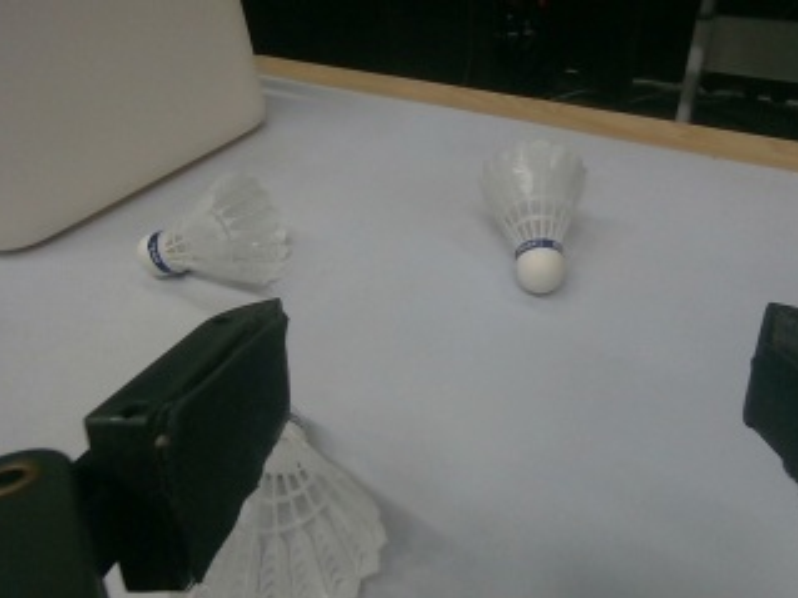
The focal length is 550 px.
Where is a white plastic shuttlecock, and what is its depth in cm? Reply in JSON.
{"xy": [534, 173], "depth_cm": 30.3}
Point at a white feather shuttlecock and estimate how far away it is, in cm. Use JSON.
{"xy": [301, 544], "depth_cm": 19.4}
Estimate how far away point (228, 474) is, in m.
0.071
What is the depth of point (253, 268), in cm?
31.5
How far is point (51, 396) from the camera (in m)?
0.259
